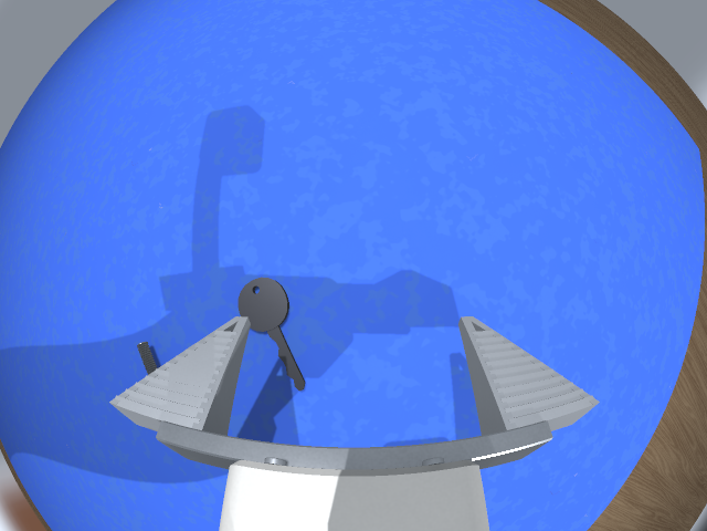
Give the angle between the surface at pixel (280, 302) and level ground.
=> 1°
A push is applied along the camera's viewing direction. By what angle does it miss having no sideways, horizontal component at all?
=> 11°
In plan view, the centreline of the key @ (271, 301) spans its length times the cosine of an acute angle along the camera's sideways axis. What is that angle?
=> 55°
